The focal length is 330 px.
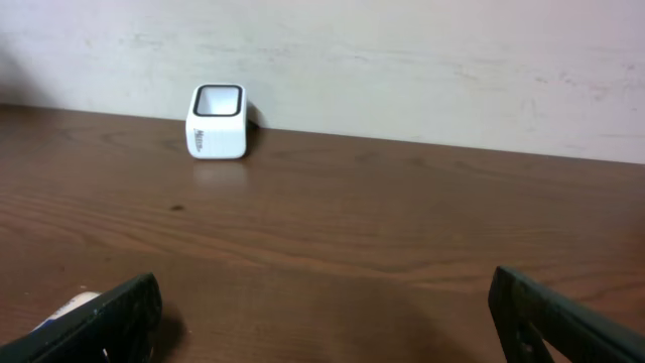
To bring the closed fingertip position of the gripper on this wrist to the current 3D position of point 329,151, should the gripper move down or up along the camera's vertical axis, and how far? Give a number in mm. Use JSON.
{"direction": "up", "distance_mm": 82}

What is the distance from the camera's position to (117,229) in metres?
0.358

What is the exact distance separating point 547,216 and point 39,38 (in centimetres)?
86.5

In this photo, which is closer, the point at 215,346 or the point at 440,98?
the point at 215,346

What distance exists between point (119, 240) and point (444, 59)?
1.669ft

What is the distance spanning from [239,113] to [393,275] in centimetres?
31.8

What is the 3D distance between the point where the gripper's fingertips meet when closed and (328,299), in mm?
209

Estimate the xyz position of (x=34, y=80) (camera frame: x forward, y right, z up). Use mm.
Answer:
(625, -550, 193)

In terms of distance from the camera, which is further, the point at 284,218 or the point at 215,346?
the point at 284,218

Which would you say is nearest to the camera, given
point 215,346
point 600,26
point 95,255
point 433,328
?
point 215,346

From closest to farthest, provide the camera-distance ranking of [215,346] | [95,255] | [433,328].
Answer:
[215,346]
[433,328]
[95,255]

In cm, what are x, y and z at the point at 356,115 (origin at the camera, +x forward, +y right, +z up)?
(57.6, 6.5, 11.4)

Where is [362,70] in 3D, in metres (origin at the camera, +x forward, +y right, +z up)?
(0.535, 0.070, 0.180)

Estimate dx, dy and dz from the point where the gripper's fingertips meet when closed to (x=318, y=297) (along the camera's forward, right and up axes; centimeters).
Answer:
(19.8, 0.0, -7.1)

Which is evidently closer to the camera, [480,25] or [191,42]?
[480,25]

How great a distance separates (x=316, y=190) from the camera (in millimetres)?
443

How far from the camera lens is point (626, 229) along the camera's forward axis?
396mm

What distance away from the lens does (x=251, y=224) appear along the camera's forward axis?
1.235 ft

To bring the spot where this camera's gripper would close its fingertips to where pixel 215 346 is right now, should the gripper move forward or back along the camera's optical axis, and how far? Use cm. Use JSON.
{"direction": "forward", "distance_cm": 15.6}

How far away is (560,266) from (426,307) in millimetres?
165

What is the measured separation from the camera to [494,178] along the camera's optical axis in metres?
0.492

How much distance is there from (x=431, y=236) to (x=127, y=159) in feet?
1.457

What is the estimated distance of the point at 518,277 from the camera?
8.5 centimetres

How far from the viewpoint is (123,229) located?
35.9 centimetres

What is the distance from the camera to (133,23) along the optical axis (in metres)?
0.546

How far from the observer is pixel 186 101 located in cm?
60.6

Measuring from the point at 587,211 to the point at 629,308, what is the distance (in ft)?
0.549
